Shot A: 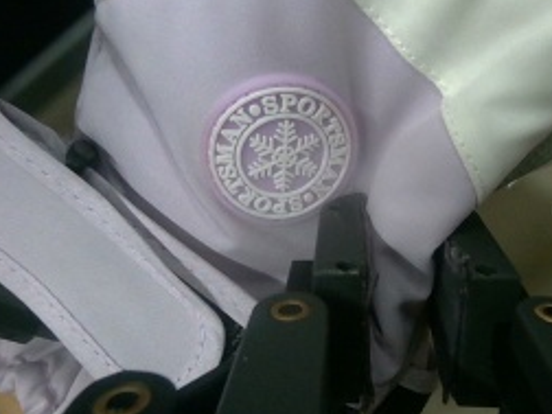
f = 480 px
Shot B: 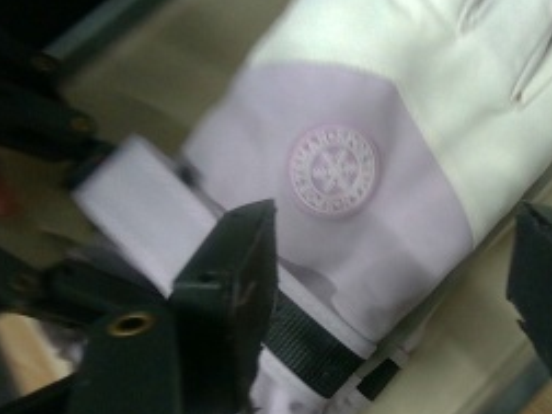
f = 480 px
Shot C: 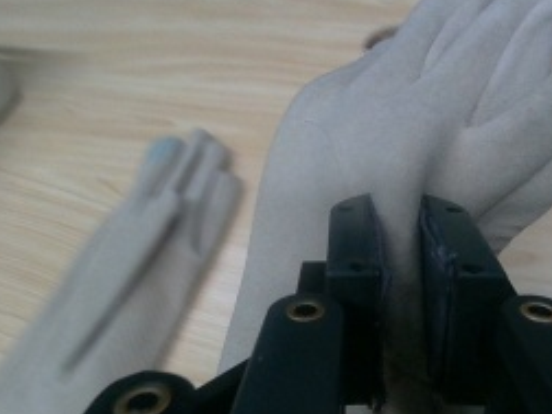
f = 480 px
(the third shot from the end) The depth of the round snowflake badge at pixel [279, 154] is 8.7 centimetres.
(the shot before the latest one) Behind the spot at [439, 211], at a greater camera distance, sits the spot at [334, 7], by 2.8 centimetres.
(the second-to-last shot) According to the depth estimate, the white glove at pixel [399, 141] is 14.6 centimetres from the camera.
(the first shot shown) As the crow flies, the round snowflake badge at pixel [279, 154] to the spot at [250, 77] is 1.4 centimetres.
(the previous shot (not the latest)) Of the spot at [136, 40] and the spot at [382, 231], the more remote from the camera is the spot at [136, 40].
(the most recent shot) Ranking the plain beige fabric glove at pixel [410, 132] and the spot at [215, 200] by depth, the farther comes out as the spot at [215, 200].
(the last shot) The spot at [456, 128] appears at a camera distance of 12.7 centimetres.
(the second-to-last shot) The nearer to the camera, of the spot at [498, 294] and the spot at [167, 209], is the spot at [167, 209].
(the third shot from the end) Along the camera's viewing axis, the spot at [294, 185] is 8.9 centimetres out.
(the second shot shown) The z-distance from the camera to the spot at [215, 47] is 21.6 centimetres.
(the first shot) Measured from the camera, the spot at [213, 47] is 8.1 centimetres away.
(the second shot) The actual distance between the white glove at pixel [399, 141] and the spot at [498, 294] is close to 7.8 centimetres.
